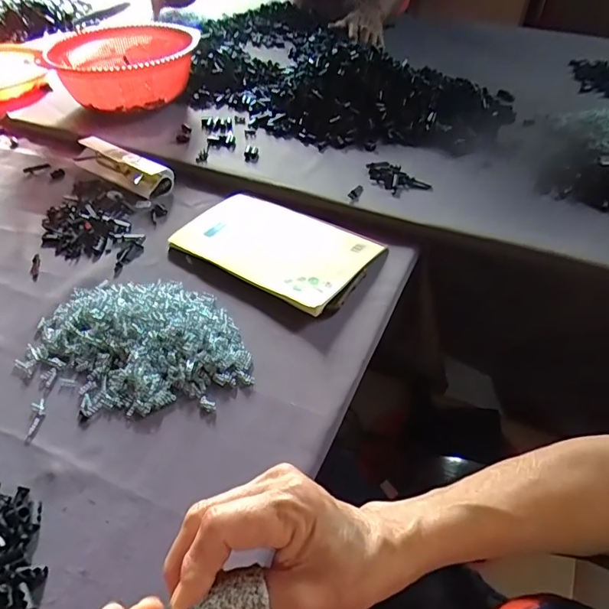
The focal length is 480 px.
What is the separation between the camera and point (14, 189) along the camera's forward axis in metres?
0.66

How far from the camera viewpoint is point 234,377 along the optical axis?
417 mm

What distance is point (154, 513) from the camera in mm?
338

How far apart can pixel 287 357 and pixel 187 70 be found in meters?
0.60

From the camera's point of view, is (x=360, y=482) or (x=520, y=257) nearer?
(x=520, y=257)

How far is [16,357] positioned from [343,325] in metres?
0.30

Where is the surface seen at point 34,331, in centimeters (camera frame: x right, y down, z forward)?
(-26.0, 2.6, 46.4)

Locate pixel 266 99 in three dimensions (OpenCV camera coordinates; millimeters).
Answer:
(-62, -339, 793)

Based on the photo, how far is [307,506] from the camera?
0.726 feet

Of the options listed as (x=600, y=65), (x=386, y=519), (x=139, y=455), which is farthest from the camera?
(x=600, y=65)

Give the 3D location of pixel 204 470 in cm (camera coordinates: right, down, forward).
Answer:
(-7.5, 12.5, 36.2)

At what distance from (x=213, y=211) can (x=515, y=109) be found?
21.65 inches

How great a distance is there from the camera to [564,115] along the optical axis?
771 millimetres

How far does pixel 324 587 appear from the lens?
219 mm

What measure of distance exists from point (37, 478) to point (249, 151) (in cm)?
48.7

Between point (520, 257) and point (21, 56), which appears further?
point (21, 56)

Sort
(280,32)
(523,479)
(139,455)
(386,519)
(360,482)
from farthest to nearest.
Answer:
(280,32), (360,482), (139,455), (523,479), (386,519)

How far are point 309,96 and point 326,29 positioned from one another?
427 mm

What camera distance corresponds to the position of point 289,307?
1.562ft

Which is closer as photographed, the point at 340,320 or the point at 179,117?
the point at 340,320

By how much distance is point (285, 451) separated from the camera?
1.225 ft

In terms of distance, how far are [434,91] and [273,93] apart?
0.26 m

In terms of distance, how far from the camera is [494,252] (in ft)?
1.78
